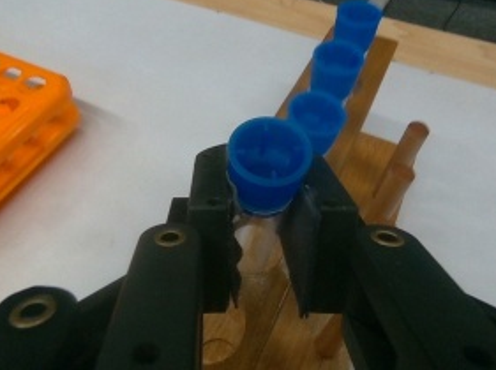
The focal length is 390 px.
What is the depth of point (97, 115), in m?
0.29
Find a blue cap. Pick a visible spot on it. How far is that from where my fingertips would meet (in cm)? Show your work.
Where the fingertips would meet: at (248, 180), depth ≈ 11.2 cm
Blue cap: at (269, 148), depth ≈ 8.5 cm
Forward = object depth - fingertip depth = 8.5 - 11.2 = -2.7 cm
Right of the fingertips ≈ 0.2 cm
Down from the fingertips ≈ -0.9 cm
Straight-line distance = sqrt(forward^2 + right^2 + down^2) = sqrt((-2.7)^2 + 0.2^2 + (-0.9)^2) = 2.9 cm
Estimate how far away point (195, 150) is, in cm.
26.6
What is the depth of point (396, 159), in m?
0.18
